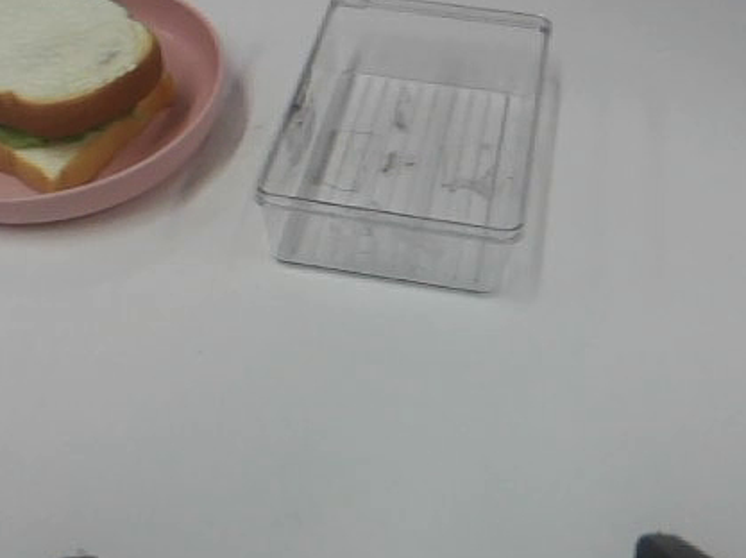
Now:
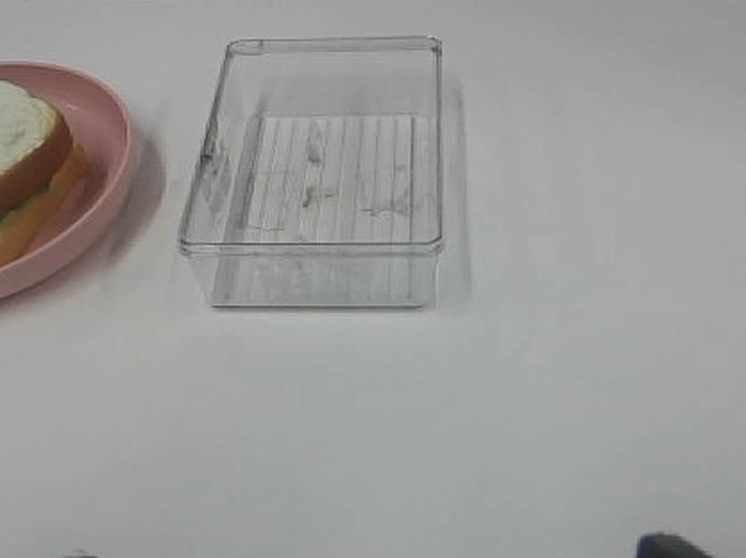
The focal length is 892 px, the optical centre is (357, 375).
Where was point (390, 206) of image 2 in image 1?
[471, 185]
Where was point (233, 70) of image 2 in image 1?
[334, 21]
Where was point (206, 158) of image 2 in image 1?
[295, 108]
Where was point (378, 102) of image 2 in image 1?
[474, 76]
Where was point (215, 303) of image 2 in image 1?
[280, 257]
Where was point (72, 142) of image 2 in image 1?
[163, 70]
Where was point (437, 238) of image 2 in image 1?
[515, 227]
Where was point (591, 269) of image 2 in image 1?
[666, 282]
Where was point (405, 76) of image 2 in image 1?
[507, 52]
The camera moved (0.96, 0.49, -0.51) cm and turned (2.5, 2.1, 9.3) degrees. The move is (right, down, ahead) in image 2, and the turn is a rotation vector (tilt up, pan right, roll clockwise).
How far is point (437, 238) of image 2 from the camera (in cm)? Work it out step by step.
In image 1: (515, 227)
Lens distortion: small
Without the rotation = (515, 227) rotated by (-2.5, -2.1, -9.3) degrees = (458, 247)
Shift in x = 458 − 437 = 21 px
Pixels from centre = 458 − 357 = 101 px
Depth = (focal length × move right − pixels from centre × move ahead) ÷ shift = (892 × 0.96 − 101 × (-0.51)) ÷ 21 = (856.32 − (-51.51)) ÷ 21 = 907.83 ÷ 21 = 43.2 cm
